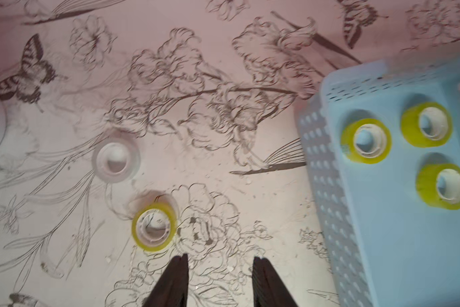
### If a tracker's offset is estimated x minus true x (rightward positive), and it put the estimate on the big yellow tape roll at pixel (367,152) when the truth was the small yellow tape roll at pixel (443,188), is the offset positive or negative?
a) positive
b) negative
b

### Turn the picture upside down. Is the big yellow tape roll at pixel (367,152) now to the right or left of the small yellow tape roll at pixel (443,188)?
a) left
b) right
b

